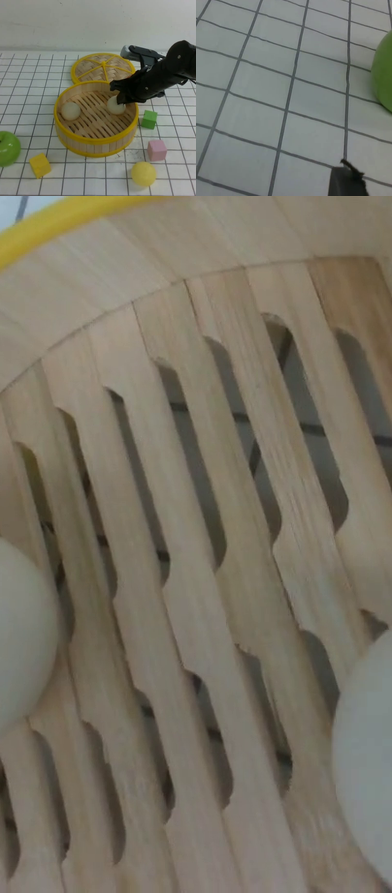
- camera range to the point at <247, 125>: 266 millimetres
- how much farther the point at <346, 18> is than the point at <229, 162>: 171 millimetres
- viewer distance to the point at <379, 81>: 311 millimetres
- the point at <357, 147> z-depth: 284 millimetres
